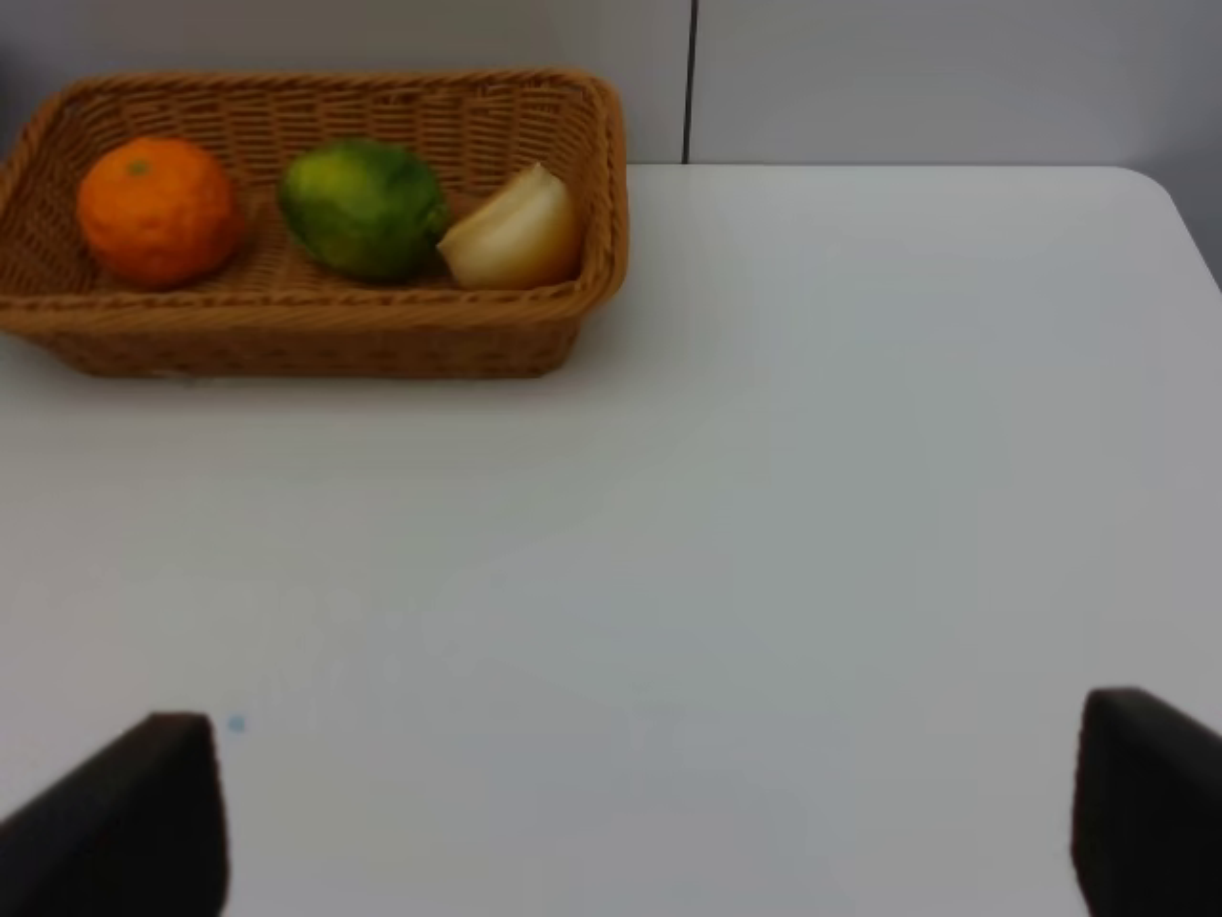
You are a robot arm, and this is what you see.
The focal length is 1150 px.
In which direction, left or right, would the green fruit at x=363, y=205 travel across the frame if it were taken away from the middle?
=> Left
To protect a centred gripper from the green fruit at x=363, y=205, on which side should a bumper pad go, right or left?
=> Left
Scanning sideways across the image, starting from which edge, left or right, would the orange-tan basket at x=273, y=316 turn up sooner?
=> Left
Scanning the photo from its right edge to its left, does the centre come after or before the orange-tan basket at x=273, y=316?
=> Before
